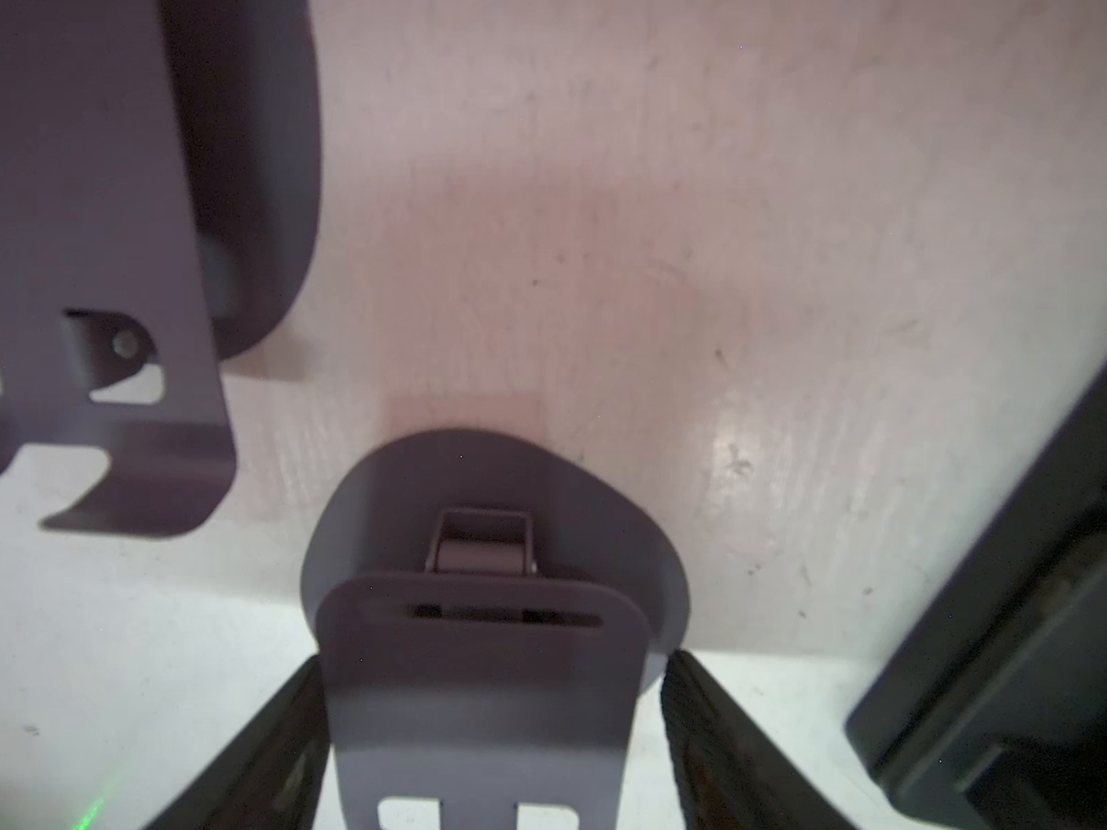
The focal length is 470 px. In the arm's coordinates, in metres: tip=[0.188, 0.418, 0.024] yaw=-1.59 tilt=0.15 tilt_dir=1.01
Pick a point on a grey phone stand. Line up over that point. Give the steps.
Grey phone stand: pixel (481, 718)
Going straight down, the gripper lands at: (506, 679)
Gap right in the picture ≈ -0.004 m
Gap up in the picture ≈ 0.000 m
Picture right, in the arm's axes = (cos(yaw), sin(yaw)) = (cos(-1.59), sin(-1.59)) = (-0.019, -1.000)
Picture up, in the arm's axes = (-sin(yaw), cos(yaw)) = (1.000, -0.019)
Move = gap right * picture right + gap up * picture up = -0.004 * (-0.019, -1.000) + 0.000 * (1.000, -0.019) = (0.000, 0.004) m
Goal = tip + move = (0.188, 0.418) + (0.000, 0.004) = (0.188, 0.422) m
Length of the move = sqrt(0.000^2 + 0.004^2) = 0.004 m
Lined up already (within 0.02 m)? 0.004 < 0.02, so yes
